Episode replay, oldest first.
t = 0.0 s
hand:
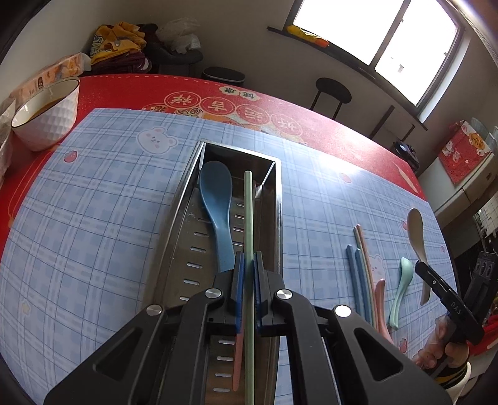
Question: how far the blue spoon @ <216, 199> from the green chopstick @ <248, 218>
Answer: ~7.3 centimeters

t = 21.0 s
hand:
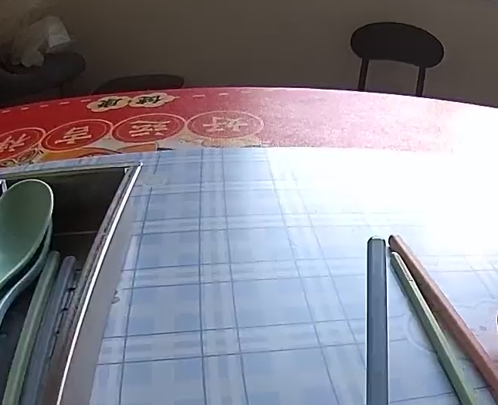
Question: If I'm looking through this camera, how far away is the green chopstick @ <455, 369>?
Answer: 17.5 centimeters or so.

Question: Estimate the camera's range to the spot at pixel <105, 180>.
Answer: Estimated at 26.5 centimeters.

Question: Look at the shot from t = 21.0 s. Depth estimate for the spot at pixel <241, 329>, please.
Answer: That's 20.6 centimeters.

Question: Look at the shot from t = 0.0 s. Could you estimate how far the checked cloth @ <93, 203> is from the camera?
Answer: 15.9 centimeters.

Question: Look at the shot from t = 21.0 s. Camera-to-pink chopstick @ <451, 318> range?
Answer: About 20.3 centimeters.

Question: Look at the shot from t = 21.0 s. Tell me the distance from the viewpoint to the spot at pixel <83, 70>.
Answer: It's roughly 109.2 centimeters from the lens.

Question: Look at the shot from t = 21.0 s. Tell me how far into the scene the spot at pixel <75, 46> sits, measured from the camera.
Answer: It's 116.1 centimeters away.

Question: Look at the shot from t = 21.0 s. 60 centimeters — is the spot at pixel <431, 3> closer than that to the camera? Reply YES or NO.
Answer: NO.

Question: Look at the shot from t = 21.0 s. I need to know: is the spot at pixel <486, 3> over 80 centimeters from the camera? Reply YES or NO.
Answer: YES.

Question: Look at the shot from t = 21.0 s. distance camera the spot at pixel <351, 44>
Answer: The depth is 120.5 centimeters.

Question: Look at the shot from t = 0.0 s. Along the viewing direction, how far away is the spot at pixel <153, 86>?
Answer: 32.8 centimeters from the camera.

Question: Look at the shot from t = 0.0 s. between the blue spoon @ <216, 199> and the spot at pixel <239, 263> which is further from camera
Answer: Probably the blue spoon @ <216, 199>.

